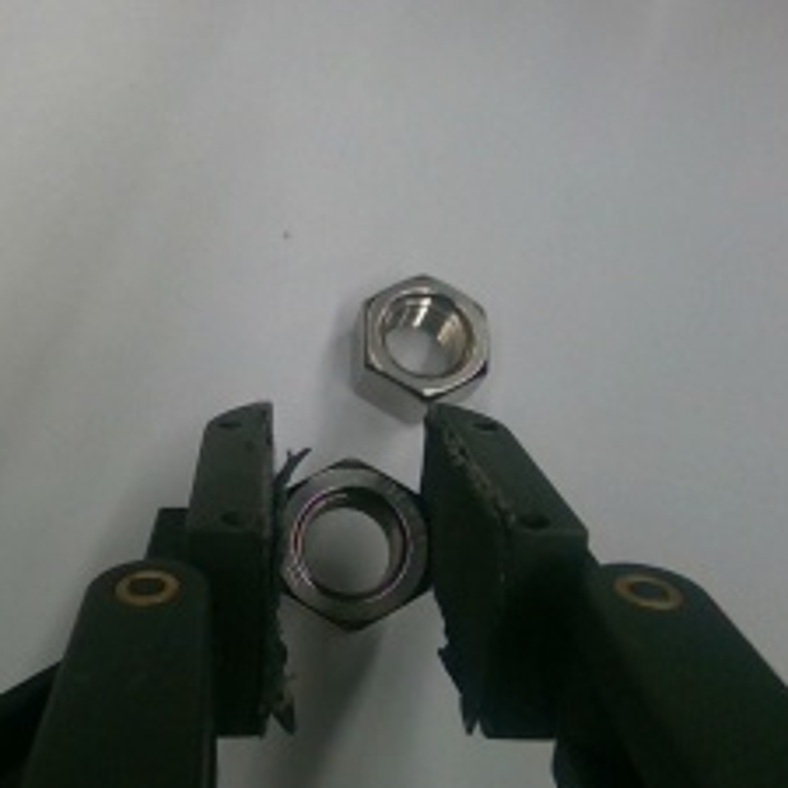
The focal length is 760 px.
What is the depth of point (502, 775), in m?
0.116
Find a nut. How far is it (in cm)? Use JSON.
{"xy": [425, 306], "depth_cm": 12.9}
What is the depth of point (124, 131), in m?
0.148
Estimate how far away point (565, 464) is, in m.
0.132
